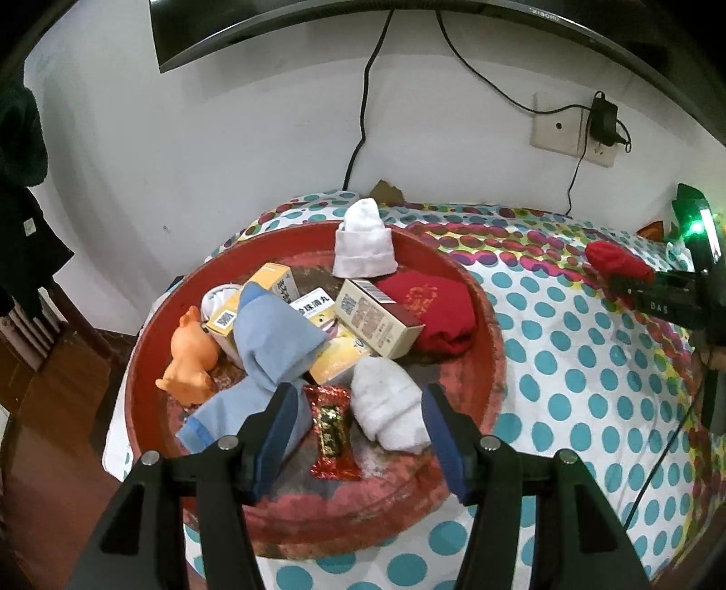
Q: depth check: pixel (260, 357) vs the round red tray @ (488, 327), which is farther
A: Of pixel (260, 357) and the round red tray @ (488, 327), the one with the larger depth is the round red tray @ (488, 327).
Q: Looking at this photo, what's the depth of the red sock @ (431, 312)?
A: The red sock @ (431, 312) has a depth from the camera of 19.9 centimetres.
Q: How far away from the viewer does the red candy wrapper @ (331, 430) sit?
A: The red candy wrapper @ (331, 430) is at a depth of 16.0 centimetres.
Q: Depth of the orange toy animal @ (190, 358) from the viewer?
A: The orange toy animal @ (190, 358) has a depth from the camera of 19.2 centimetres.
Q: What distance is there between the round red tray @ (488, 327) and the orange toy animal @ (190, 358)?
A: Taking depth into account, the round red tray @ (488, 327) and the orange toy animal @ (190, 358) are 23.2 centimetres apart.
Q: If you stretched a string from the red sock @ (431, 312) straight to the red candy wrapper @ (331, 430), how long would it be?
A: A straight line from the red sock @ (431, 312) to the red candy wrapper @ (331, 430) would be 10.8 centimetres long.
